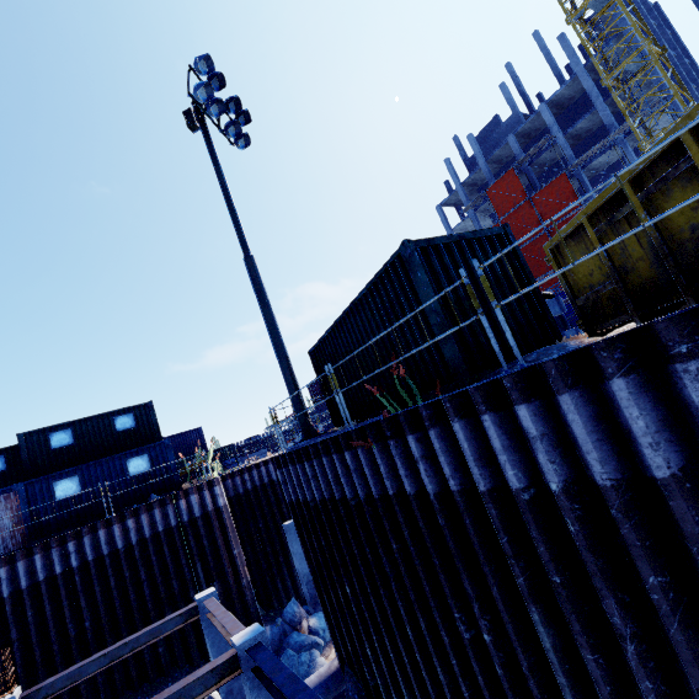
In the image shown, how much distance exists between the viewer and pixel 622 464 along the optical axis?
3.71 m

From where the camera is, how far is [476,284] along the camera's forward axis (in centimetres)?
700

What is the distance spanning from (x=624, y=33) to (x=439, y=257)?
4366cm

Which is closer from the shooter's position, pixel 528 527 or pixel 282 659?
pixel 528 527

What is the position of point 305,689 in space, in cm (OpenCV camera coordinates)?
(-66, 510, 580)

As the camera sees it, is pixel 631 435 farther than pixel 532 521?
No

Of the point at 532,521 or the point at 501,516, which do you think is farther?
the point at 501,516

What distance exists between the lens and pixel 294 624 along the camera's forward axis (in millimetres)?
15443

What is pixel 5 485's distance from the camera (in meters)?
19.3

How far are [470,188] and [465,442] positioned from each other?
54552 millimetres

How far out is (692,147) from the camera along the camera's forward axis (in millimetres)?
3877

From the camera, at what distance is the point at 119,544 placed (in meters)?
14.9

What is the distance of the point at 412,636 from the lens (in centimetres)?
691

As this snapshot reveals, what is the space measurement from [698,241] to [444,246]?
11.4ft

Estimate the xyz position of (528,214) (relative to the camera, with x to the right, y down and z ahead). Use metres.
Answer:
(18.83, -14.18, 42.46)

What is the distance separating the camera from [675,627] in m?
3.51

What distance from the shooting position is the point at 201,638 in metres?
15.2

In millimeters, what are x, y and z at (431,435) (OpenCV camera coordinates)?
(1140, 1201, 5537)

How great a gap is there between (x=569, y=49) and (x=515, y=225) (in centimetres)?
1600

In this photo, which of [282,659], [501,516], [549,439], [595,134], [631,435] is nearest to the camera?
[631,435]

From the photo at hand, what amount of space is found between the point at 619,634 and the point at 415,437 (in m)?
2.98

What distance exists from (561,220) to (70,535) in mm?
45493

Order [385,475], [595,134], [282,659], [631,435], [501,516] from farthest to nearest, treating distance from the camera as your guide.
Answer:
[595,134] > [282,659] > [385,475] > [501,516] > [631,435]
